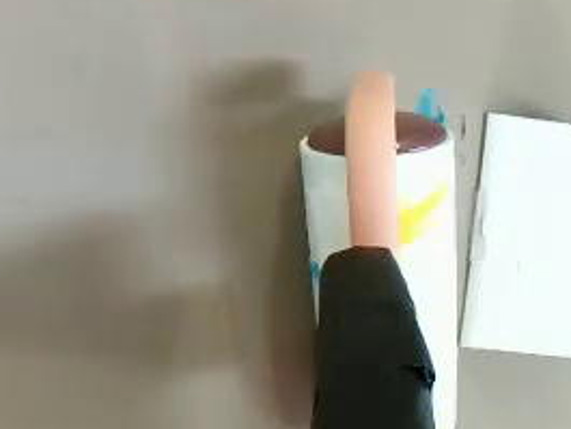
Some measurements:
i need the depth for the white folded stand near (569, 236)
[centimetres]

Approx. 32.0cm

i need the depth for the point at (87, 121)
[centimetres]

Approx. 19.1cm

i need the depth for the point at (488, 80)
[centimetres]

Approx. 32.7cm

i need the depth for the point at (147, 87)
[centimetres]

Approx. 20.3cm

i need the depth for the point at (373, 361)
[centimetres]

Approx. 12.7cm

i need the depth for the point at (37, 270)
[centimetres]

Approx. 18.4cm

